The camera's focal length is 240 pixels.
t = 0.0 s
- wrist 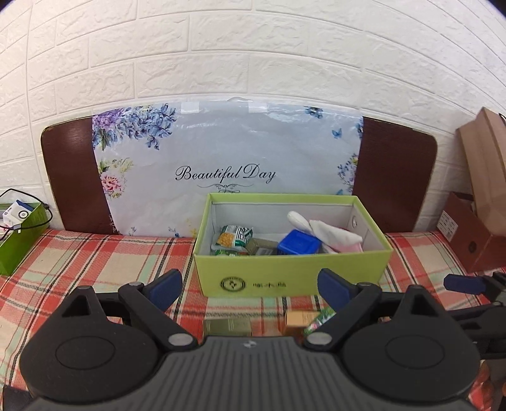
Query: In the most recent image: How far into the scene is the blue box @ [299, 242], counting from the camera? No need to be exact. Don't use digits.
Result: three hundred fifty-eight millimetres
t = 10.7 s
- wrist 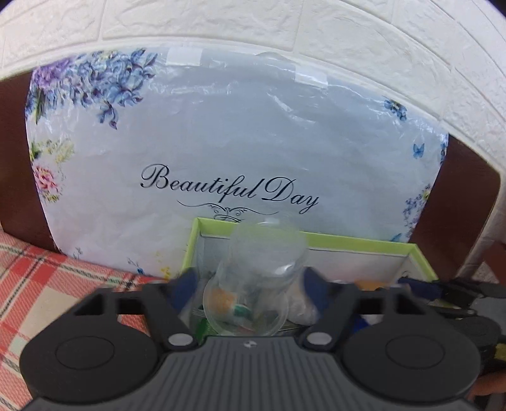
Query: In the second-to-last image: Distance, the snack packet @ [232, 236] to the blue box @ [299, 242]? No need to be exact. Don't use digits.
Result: one hundred eighteen millimetres
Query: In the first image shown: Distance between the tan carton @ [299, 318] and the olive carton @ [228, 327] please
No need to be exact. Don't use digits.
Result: ninety-one millimetres
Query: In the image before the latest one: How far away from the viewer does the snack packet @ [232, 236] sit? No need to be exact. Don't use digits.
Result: four hundred eight millimetres
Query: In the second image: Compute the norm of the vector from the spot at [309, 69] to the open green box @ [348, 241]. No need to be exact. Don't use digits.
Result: one hundred eighty-three millimetres
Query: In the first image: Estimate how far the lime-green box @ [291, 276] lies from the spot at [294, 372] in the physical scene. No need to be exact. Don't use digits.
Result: two hundred sixty-nine millimetres
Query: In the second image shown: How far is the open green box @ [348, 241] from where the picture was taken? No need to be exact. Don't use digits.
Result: two hundred forty-seven millimetres
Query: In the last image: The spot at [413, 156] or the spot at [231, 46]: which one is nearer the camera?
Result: the spot at [231, 46]
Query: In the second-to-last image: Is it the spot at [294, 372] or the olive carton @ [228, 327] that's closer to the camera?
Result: the spot at [294, 372]
